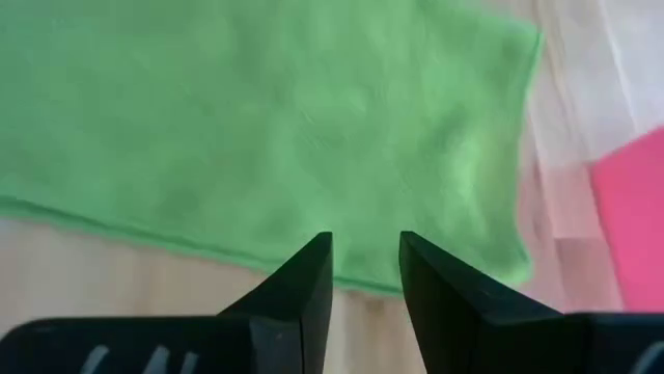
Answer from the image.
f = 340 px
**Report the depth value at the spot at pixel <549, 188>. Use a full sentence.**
Along the camera's viewing axis, the spot at pixel <549, 188> is 0.215 m out.

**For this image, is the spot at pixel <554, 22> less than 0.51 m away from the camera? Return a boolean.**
true

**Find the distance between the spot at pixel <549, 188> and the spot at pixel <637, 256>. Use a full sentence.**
The spot at pixel <549, 188> and the spot at pixel <637, 256> sit about 0.060 m from each other.

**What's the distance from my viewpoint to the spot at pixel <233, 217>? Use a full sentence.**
The scene depth at the spot at pixel <233, 217> is 0.163 m.

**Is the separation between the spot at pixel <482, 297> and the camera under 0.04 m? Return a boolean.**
false

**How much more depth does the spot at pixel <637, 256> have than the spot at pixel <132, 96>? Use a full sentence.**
The front-to-back separation from the spot at pixel <132, 96> back to the spot at pixel <637, 256> is 0.030 m.

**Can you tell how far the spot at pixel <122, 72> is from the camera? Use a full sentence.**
The distance from the camera to the spot at pixel <122, 72> comes out to 0.169 m.

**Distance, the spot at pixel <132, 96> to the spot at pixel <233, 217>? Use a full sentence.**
distance from the spot at pixel <132, 96> to the spot at pixel <233, 217> is roughly 0.080 m

